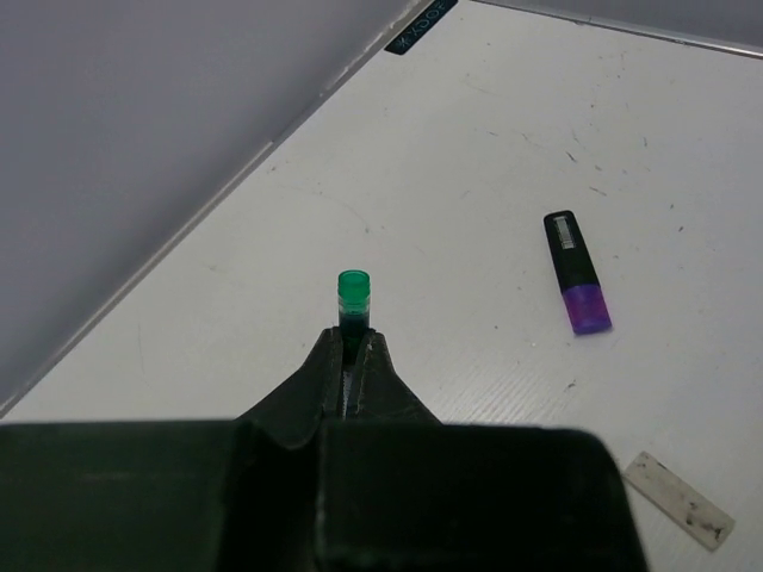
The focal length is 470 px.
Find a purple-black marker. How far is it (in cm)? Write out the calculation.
Location: (576, 274)
Edges: (558, 278), (593, 267)
Apparent size = sqrt((593 - 558)**2 + (278 - 267)**2) = 37 px
Physical size ~ 2.6 cm
Distance = focal length * physical size / apparent size = 470 * 2.6 / 37 = 33.0 cm
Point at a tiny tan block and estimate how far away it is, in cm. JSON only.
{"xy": [695, 511], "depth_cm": 26.2}
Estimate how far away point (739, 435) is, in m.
0.281
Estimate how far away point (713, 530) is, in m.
0.256
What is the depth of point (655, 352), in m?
0.317
